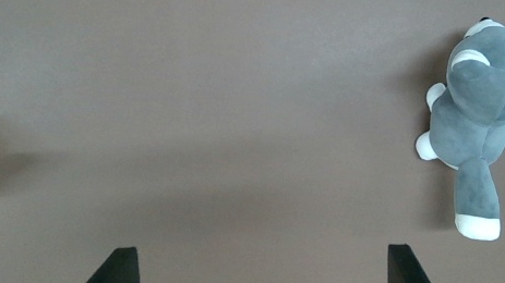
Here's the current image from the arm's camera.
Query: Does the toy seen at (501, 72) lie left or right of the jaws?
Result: right
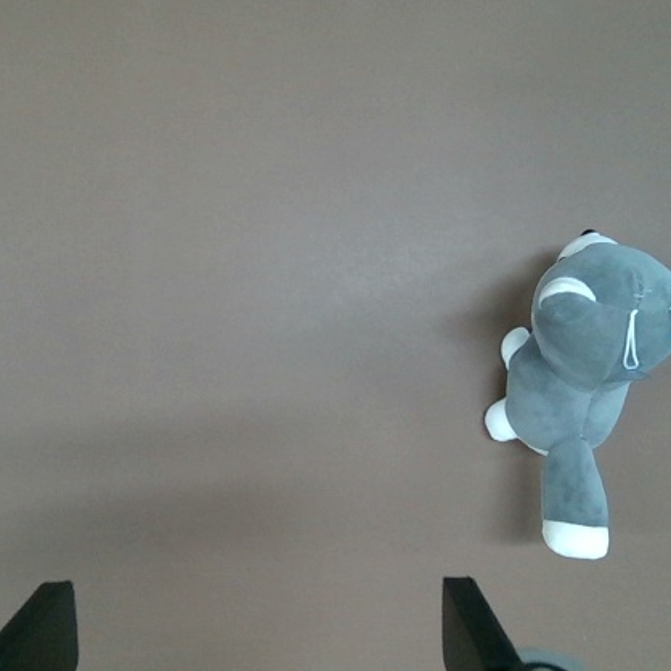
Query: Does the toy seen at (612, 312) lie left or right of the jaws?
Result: right
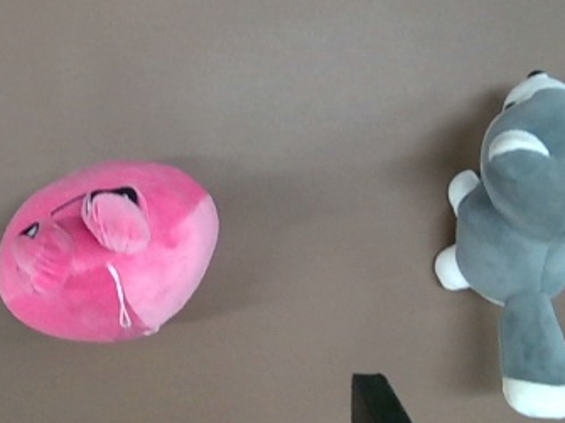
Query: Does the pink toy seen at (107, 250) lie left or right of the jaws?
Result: left
